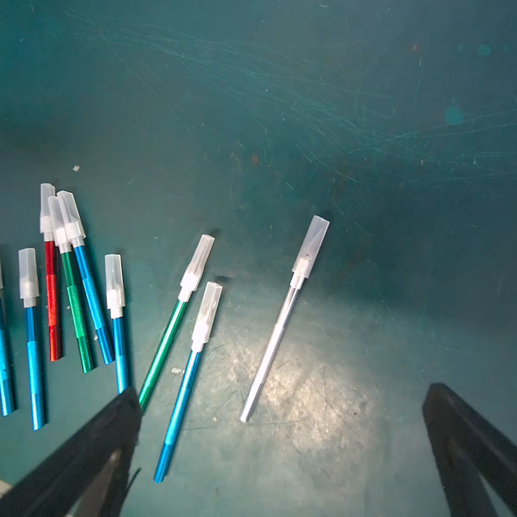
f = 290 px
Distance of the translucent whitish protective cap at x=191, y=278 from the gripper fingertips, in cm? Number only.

14.4

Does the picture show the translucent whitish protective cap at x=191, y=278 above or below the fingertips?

above

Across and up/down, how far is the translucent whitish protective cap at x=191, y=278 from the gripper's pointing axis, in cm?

6.6 left and 3.4 down

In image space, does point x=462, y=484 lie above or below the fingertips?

below

